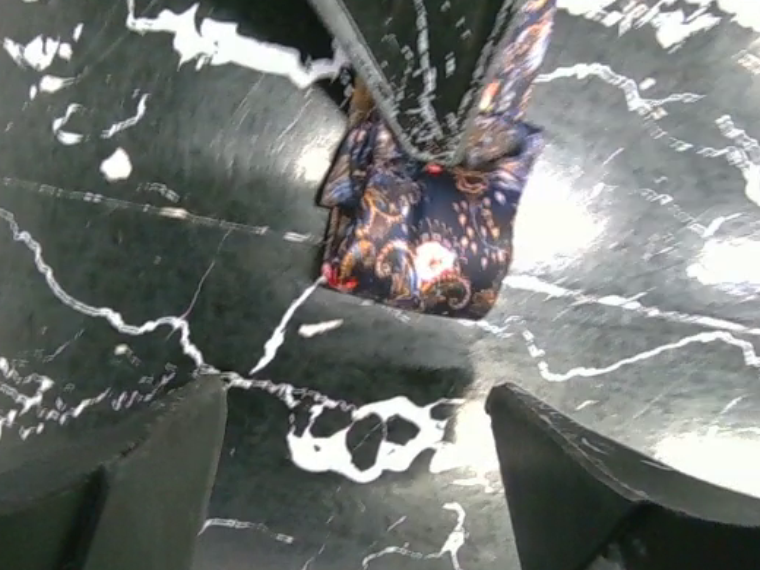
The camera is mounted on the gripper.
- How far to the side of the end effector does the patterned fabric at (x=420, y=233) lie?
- 0.015 m right
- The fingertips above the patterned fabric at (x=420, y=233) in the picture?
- no
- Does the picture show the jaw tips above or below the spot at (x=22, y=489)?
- above
